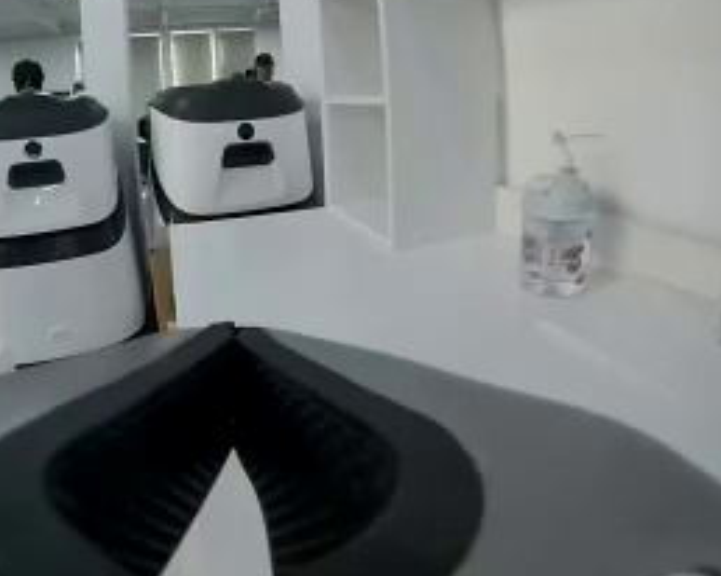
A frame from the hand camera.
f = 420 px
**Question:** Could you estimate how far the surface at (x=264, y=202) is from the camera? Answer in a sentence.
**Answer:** The surface at (x=264, y=202) appears at a camera distance of 125.4 centimetres.

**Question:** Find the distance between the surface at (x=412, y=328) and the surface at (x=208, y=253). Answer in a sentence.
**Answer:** The surface at (x=208, y=253) lies at a distance from the surface at (x=412, y=328) of about 39.5 centimetres.

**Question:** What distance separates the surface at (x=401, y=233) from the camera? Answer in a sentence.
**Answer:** The distance from the camera to the surface at (x=401, y=233) is 72.2 centimetres.

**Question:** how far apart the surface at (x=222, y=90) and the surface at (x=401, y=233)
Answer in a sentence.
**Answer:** The vector from the surface at (x=222, y=90) to the surface at (x=401, y=233) has a length of 77.3 centimetres.

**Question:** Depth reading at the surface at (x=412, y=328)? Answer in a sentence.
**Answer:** Looking through the camera, the surface at (x=412, y=328) is about 52.6 centimetres away.

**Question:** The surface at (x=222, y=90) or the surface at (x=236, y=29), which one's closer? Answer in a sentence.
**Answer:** Of the two, the surface at (x=236, y=29) and the surface at (x=222, y=90), the one nearest the camera is the surface at (x=222, y=90).

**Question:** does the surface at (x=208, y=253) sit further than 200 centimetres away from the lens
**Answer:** No.

